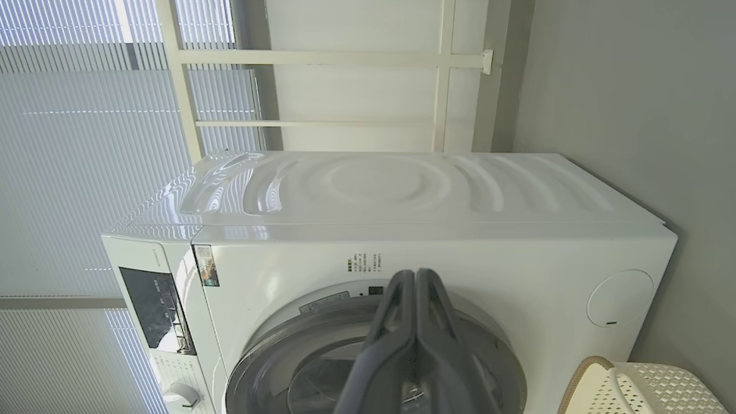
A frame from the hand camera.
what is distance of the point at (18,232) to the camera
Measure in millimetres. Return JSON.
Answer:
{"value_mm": 1476}
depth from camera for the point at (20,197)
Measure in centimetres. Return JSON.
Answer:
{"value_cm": 142.5}
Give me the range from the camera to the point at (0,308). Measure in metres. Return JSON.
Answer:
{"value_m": 1.596}
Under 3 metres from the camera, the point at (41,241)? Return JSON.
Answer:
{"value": true}
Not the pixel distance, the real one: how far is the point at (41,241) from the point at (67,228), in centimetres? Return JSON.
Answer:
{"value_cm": 12.7}
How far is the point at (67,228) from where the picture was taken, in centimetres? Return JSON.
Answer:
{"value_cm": 147.0}
